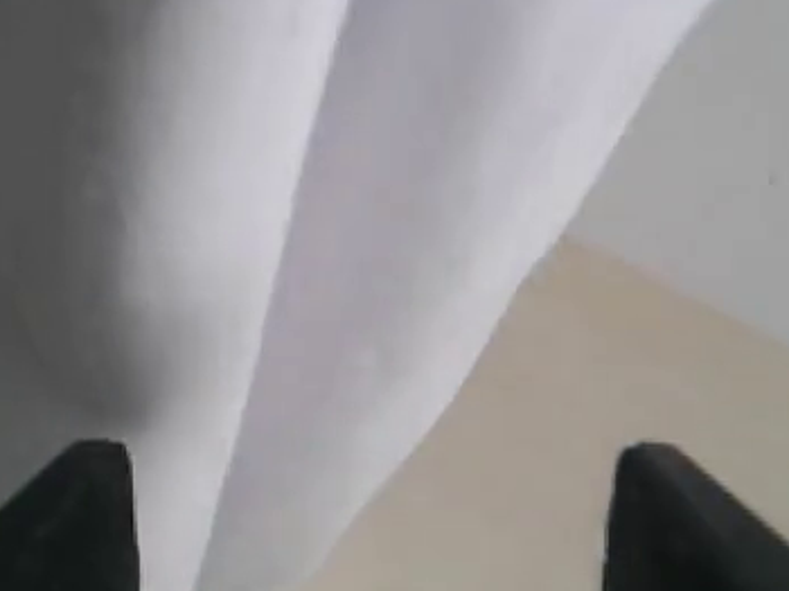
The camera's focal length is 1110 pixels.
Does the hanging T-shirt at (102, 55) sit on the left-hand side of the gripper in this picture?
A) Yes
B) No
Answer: A
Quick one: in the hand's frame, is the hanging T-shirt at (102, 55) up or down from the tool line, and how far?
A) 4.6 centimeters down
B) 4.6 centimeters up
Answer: B
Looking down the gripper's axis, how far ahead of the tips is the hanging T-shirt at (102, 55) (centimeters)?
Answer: 1.7 centimeters
